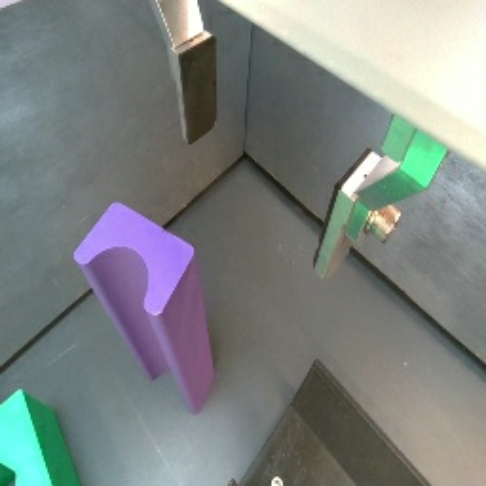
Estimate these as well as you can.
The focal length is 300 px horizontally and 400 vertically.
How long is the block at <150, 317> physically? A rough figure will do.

15 centimetres

